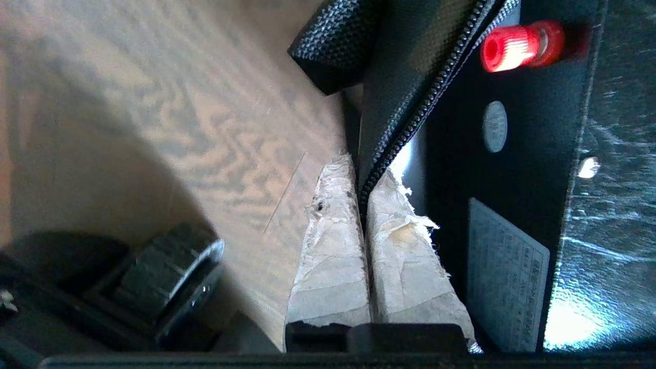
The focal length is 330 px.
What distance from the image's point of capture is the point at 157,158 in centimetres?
42.0

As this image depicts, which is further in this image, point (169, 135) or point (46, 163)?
point (46, 163)

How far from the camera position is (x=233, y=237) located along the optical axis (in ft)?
1.443

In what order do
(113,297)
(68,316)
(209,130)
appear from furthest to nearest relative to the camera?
(209,130) → (113,297) → (68,316)

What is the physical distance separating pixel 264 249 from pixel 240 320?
0.097 metres

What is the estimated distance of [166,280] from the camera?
1.097 feet

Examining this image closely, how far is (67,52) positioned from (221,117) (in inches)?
8.24

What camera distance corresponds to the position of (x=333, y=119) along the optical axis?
0.333 m

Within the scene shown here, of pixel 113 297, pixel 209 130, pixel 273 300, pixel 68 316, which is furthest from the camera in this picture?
pixel 273 300

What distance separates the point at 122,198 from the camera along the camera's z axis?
0.467 m

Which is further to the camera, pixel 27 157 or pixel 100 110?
pixel 27 157

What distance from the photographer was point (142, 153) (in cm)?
42.2

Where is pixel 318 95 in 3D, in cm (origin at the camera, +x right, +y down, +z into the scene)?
(-1.0, -9.2, 32.9)

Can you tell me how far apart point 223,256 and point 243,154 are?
165mm

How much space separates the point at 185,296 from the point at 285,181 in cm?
16.5

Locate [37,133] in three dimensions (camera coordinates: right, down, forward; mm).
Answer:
(-411, -77, 459)

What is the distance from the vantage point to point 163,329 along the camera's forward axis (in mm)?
309

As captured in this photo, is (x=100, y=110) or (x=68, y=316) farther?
(x=100, y=110)

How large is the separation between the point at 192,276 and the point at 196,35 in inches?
10.30

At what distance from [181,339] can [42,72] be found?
376 millimetres

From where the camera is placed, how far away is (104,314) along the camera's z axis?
28.7 cm

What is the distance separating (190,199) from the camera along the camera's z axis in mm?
432

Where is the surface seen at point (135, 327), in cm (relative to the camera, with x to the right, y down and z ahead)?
(-17.4, 12.7, 29.5)
